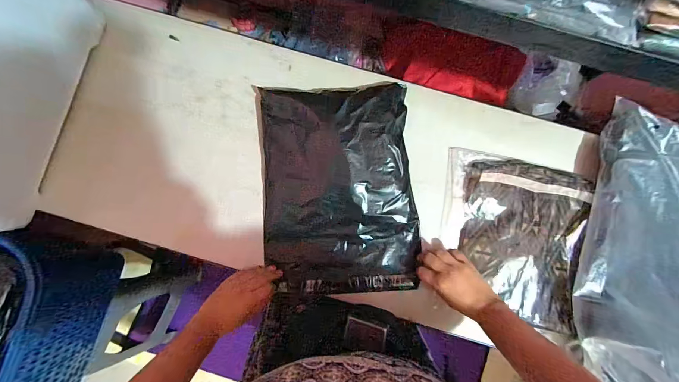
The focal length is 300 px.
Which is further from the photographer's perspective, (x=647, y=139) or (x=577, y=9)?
(x=647, y=139)

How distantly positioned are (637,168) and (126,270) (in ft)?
5.234

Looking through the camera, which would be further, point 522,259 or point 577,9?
point 522,259

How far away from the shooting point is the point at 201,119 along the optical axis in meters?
0.583

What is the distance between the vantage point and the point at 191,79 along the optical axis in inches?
23.44

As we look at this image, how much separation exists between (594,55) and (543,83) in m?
0.133

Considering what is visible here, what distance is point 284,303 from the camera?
55.2cm

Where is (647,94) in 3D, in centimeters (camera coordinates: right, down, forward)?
(74.9, -23.6, 72.3)

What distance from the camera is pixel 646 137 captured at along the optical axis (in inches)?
21.04

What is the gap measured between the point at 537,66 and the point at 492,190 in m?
0.633

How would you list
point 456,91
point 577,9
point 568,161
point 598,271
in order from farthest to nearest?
point 456,91
point 568,161
point 598,271
point 577,9

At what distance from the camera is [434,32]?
0.845 m

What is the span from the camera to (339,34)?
3.210ft

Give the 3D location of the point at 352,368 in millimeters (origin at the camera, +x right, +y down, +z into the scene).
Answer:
(13, 176, 294)

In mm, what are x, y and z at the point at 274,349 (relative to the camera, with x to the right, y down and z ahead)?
(-115, 281, 525)

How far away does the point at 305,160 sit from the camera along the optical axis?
55.6 cm

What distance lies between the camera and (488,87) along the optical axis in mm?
858

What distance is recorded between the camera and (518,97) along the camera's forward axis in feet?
3.275

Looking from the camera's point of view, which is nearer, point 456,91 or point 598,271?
point 598,271

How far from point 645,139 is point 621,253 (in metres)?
0.209

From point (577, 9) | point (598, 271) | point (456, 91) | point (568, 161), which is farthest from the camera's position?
point (456, 91)

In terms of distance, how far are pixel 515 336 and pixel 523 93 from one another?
84.7 centimetres

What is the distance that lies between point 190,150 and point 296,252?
0.979ft
